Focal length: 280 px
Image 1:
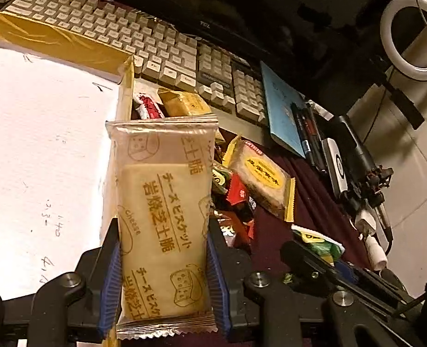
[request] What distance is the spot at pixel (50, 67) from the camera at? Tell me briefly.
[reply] Roughly 25.1 cm.
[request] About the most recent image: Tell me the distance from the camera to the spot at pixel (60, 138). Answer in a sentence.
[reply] I'd estimate 20.7 cm.
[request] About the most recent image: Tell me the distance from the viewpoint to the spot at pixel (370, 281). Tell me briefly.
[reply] Roughly 19.7 cm from the viewpoint.
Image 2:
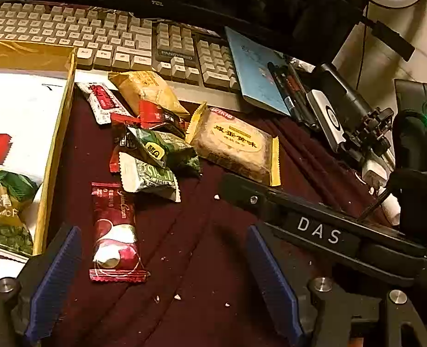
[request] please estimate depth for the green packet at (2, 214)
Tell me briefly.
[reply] Around 12.1 cm.
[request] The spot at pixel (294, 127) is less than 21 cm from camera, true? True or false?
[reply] false
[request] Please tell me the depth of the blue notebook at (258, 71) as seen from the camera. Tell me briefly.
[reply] Around 38.8 cm.
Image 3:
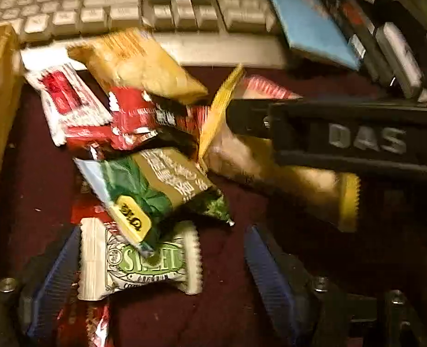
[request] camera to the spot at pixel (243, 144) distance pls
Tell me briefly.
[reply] Around 14.4 cm.
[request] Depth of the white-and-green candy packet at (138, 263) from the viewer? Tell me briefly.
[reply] Roughly 10.2 cm from the viewpoint.
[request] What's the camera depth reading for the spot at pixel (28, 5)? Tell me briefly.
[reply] Estimated at 16.9 cm.
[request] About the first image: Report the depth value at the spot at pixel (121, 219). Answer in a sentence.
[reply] It's roughly 9.0 cm from the lens.
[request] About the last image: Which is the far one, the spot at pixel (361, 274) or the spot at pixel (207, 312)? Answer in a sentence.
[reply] That's the spot at pixel (361, 274).
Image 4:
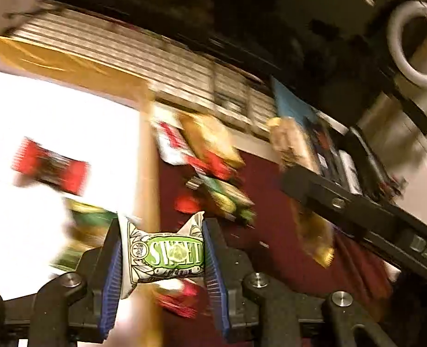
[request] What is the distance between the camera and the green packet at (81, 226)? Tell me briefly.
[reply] Roughly 15.8 cm from the viewpoint.
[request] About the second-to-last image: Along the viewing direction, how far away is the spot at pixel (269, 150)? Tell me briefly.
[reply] Maybe 14.4 cm.
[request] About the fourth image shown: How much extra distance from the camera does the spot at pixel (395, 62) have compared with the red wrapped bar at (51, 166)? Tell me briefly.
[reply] Roughly 20.6 cm farther from the camera.
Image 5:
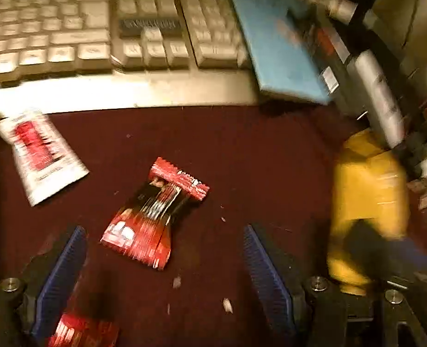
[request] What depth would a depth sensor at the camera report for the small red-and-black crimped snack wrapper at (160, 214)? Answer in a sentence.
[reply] That's 15.1 cm.
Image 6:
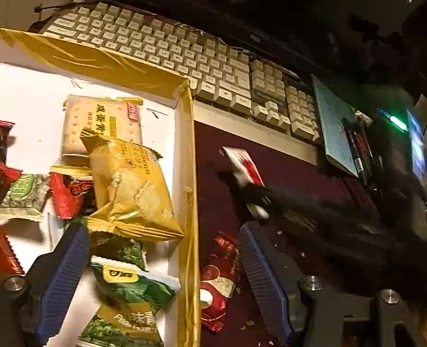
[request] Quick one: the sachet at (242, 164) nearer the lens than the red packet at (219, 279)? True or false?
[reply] false
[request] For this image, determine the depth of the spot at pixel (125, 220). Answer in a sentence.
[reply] It's about 15.0 cm away.
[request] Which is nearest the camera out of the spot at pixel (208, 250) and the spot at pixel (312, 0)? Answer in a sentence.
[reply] It's the spot at pixel (208, 250).
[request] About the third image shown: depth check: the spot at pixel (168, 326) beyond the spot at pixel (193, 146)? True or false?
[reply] false
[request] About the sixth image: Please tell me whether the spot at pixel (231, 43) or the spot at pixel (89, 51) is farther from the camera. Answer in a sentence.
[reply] It's the spot at pixel (231, 43).
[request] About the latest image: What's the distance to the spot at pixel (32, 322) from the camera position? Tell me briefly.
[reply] Roughly 5.7 cm from the viewpoint.
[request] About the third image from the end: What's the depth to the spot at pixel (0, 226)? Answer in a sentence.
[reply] The camera is 14.7 cm from the spot at pixel (0, 226).
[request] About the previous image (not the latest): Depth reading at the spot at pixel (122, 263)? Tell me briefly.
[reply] Roughly 14.5 cm.
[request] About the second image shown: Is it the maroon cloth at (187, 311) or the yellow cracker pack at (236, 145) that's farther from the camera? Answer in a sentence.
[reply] The yellow cracker pack is deeper.
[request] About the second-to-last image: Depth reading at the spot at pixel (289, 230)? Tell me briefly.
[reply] Close to 18.2 cm.
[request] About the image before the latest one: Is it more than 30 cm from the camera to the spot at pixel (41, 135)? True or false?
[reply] false
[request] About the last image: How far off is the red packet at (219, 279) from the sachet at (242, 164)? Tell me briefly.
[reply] Estimated: 11.0 cm.
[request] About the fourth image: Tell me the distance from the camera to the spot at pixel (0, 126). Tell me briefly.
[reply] About 19.6 cm from the camera.
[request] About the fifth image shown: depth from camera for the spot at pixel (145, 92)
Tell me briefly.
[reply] Estimated at 20.4 cm.
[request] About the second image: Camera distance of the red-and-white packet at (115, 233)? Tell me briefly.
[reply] Looks like 16.7 cm.
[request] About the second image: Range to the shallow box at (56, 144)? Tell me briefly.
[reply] Estimated at 16.2 cm.
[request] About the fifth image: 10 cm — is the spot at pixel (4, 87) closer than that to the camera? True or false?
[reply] false
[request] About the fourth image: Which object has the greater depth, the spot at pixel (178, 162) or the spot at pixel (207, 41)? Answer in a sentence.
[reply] That's the spot at pixel (207, 41).
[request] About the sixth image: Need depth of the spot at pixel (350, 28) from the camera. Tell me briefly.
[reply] Somewhere near 36.4 cm.
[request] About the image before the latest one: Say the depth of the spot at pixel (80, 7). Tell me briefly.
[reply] Close to 19.9 cm.
